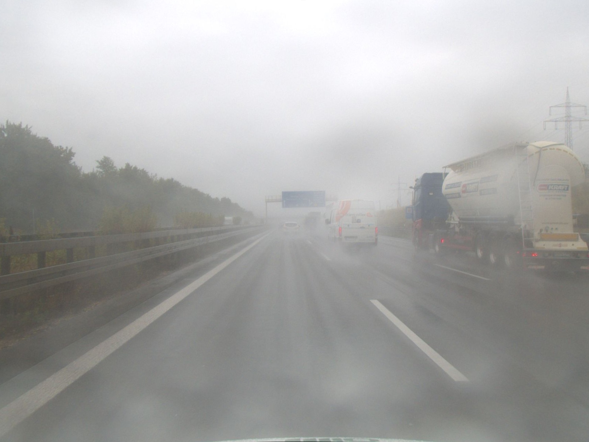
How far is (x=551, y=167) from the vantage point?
15140mm

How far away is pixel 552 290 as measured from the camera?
1489 cm

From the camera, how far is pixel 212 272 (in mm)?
17526

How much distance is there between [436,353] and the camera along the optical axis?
6.85 metres

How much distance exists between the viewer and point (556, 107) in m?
16.3

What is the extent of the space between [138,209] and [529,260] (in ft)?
36.8

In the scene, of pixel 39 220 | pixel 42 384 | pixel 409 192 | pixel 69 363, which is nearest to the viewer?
pixel 42 384

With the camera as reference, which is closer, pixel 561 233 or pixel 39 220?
pixel 561 233

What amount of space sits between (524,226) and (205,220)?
17.0m

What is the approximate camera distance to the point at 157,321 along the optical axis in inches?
364

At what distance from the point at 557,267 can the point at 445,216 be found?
469 inches

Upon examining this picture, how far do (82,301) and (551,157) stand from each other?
11.8 metres

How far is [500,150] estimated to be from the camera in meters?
17.0

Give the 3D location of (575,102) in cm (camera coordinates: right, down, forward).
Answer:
(767, -309, 1614)

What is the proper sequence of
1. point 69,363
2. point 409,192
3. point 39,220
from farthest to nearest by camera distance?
point 409,192
point 39,220
point 69,363

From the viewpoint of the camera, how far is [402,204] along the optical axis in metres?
65.1

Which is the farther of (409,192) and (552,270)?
(409,192)

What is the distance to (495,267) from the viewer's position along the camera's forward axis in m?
16.8

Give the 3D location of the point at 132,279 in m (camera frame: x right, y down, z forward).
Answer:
(-4.03, 1.38, 14.86)

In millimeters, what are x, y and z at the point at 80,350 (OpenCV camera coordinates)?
(-2458, 1417, 6867)

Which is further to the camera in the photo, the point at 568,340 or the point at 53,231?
the point at 53,231

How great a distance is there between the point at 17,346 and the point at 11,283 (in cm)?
110

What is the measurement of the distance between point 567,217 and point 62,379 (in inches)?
520
